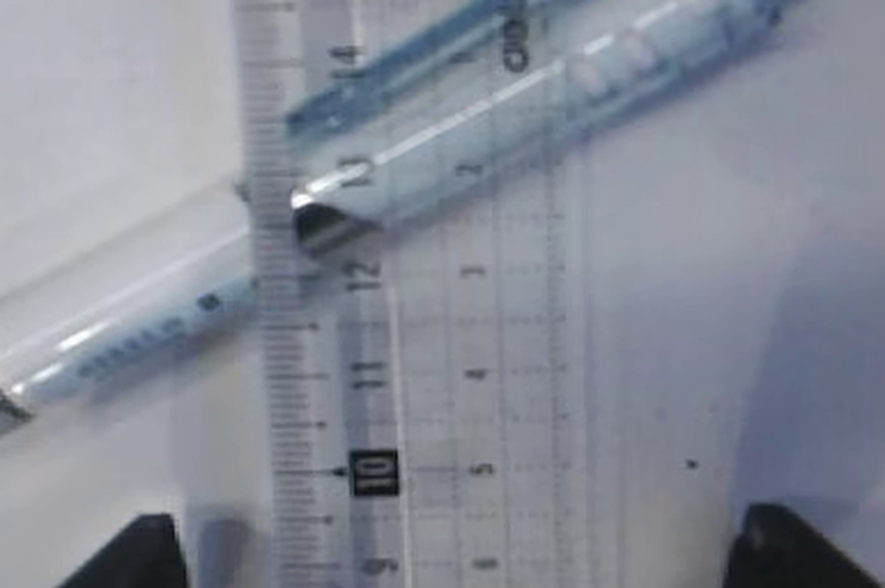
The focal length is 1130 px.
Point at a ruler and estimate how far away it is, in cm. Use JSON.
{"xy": [447, 566], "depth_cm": 12.5}
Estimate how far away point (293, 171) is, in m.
0.109
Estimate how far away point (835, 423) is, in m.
0.120
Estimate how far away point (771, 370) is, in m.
0.119
